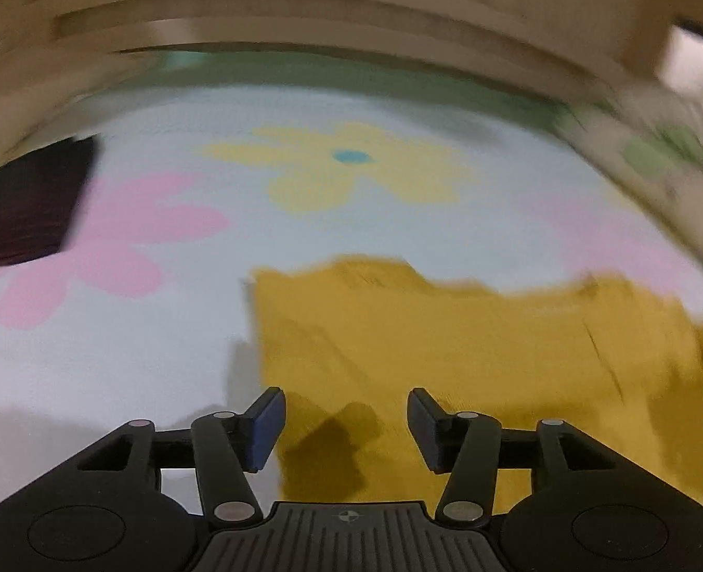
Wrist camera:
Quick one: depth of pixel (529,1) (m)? Somewhere near 0.802 m.
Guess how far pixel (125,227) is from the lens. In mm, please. I'd estimate 298 mm.
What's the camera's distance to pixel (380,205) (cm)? Close to 38.1 cm.
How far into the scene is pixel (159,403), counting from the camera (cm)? 18.6 cm, roughly.
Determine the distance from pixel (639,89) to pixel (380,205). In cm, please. It's about 67.7 cm.
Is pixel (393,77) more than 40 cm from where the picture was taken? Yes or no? yes
